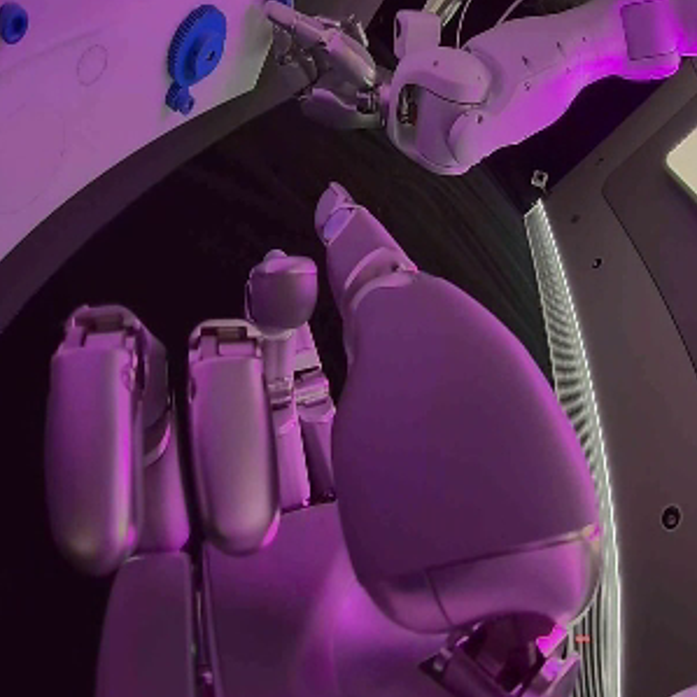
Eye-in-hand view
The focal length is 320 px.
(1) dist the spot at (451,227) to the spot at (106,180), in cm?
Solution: 167.7 cm.
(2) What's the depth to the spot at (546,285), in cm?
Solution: 203.9 cm.
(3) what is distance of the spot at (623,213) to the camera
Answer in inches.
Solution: 62.3 in.
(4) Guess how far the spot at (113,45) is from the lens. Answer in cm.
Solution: 12.7 cm.
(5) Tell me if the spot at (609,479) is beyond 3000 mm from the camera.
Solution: No.
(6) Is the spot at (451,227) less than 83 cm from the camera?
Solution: No.
